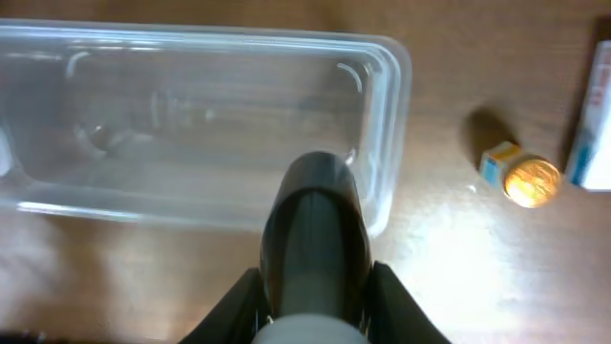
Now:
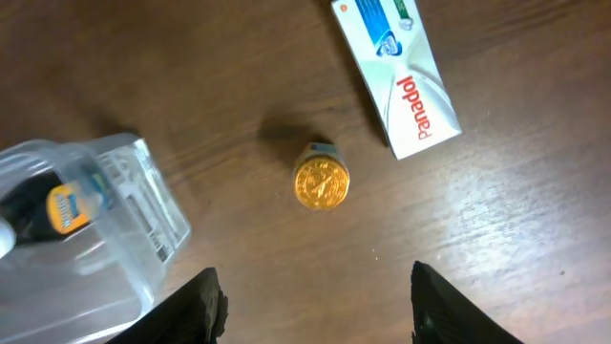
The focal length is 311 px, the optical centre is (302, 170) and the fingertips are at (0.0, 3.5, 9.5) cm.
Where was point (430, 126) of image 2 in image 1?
out of view
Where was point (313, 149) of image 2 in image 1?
[525, 150]
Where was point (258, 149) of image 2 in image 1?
[460, 127]
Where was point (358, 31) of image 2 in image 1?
out of view
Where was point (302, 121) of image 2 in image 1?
[509, 121]
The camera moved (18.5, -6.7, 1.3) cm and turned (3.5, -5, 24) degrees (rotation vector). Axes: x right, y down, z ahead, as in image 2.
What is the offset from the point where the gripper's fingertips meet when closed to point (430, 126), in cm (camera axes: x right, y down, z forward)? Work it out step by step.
Same point in image 1: out of view, so can't triangulate
Depth ≈ 22.7 cm
Right of the camera = (x − centre x) × depth ÷ focal length = (430 − 302) × 22.7 ÷ 311 = 9.3 cm
Down from the camera = (y − centre y) × depth ÷ focal length = (126 − 170) × 22.7 ÷ 311 = -3.2 cm
From the fingertips = (right, down, depth) − fingertips = (9.3, -3.2, 22.7) − (0.0, 3.5, 9.5) = (9.3, -6.7, 13.2) cm
Would the fingertips close on that exact spot? no
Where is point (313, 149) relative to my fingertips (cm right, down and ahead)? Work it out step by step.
Same point in image 1: (525, 150)
Lens distortion: small
With the camera's turn undone = (525, 150) rotated by (-3.5, 5, -24) degrees = (539, 68)
Disparity in x = 539 − 313 = 226 px
Pixels from centre = 539 − 302 = 237 px
Depth = (focal length × move right − pixels from centre × move ahead) ÷ disparity = (311 × 18.5 − 237 × 1.3) ÷ 226 = (5753.5 − 308.1) ÷ 226 = 5445.4 ÷ 226 = 24.1 cm
Right of the camera = (x − centre x) × depth ÷ focal length = (313 − 302) × 24.1 ÷ 311 = 0.9 cm
Down from the camera = (y − centre y) × depth ÷ focal length = (149 − 170) × 24.1 ÷ 311 = -1.6 cm
From the fingertips = (right, down, depth) − fingertips = (0.9, -1.6, 24.1) − (0.0, 3.5, 9.5) = (0.9, -5.1, 14.6) cm
Would the fingertips close on that exact spot? no
